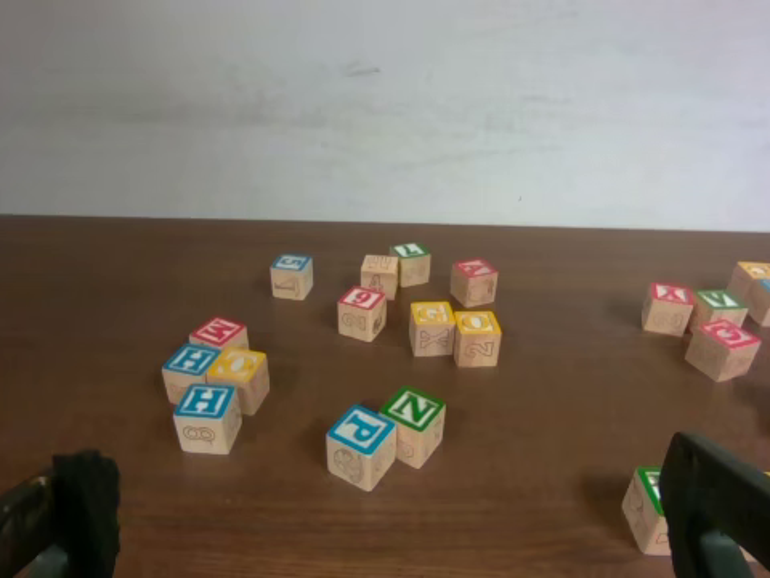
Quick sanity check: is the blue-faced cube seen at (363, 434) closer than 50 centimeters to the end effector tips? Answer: yes
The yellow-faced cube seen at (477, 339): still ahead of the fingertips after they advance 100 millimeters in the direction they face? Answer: yes
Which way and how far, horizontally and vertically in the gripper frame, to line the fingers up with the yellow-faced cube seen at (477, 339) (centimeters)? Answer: right: 8 centimeters; down: 13 centimeters
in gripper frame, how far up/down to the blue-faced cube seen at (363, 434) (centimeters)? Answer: down: 13 centimeters
